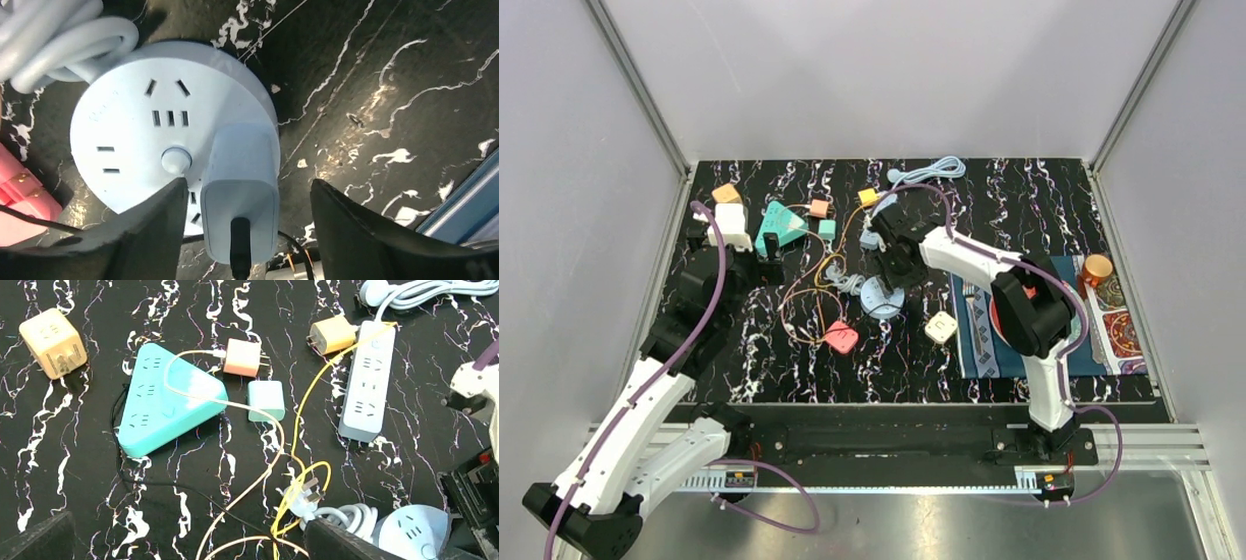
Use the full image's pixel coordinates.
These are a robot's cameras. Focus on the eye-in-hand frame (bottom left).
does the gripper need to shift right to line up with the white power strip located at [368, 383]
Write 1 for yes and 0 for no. 1
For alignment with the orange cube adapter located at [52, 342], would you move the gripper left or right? left
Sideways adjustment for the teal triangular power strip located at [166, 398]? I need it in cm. left 3.6 cm
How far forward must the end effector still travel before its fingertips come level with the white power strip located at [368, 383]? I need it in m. 0.313 m
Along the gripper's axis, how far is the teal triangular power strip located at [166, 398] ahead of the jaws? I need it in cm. 27.9 cm
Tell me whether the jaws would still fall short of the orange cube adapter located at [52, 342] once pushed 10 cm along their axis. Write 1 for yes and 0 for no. 1
